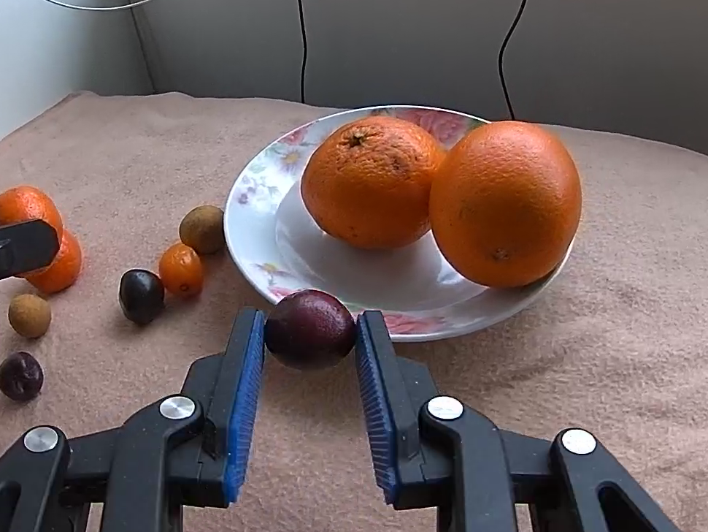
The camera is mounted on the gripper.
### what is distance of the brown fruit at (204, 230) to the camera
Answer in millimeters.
~240 mm

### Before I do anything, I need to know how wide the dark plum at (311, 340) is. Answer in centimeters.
~2.3 cm

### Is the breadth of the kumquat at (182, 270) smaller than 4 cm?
yep

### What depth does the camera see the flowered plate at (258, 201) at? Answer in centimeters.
~24.4 cm

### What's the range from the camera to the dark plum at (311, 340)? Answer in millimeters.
~114 mm

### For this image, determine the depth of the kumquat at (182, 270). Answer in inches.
~8.7 in

